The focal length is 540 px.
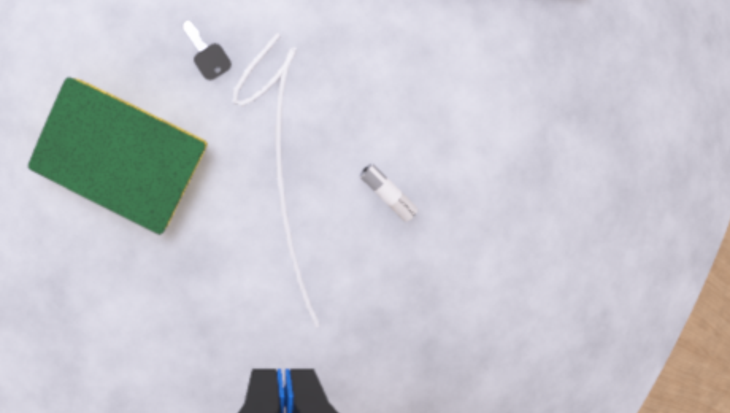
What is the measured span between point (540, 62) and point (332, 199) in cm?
20.7

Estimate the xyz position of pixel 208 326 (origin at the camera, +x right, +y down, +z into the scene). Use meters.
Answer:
(-0.120, 0.093, 0.401)

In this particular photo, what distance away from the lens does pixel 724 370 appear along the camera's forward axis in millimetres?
1777

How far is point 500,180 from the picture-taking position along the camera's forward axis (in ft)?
1.42

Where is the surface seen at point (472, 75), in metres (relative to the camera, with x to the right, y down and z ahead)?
(0.086, -0.102, 0.414)

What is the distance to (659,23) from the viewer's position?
0.45 m

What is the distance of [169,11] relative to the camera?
1.167 ft

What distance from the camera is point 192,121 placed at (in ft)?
1.22

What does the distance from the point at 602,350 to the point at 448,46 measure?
0.32 m

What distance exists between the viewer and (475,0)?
0.41 metres

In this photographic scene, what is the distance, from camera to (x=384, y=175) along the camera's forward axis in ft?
1.32

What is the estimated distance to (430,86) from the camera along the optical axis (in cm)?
40.8
